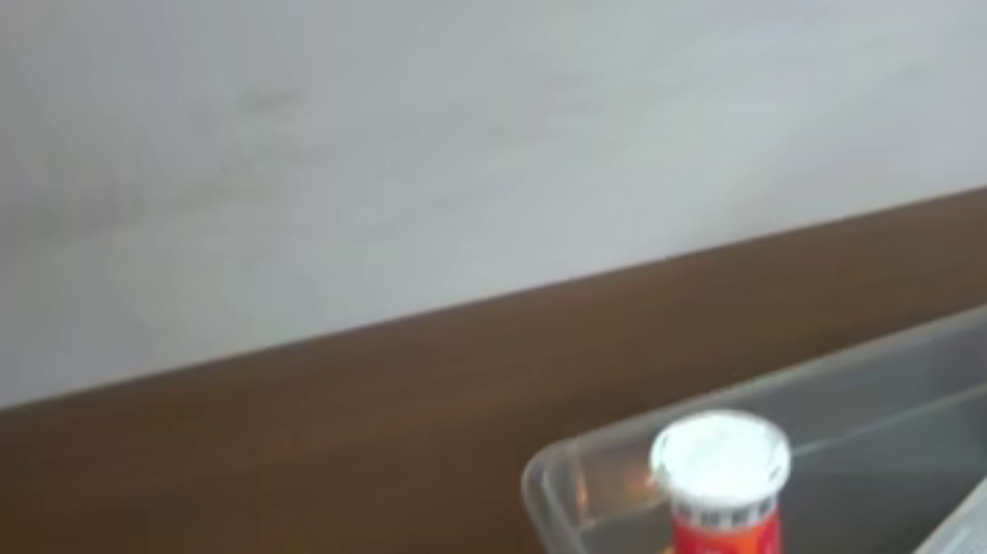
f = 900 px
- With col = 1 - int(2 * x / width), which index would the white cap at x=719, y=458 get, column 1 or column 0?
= column 0
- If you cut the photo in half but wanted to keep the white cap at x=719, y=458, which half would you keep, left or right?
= right
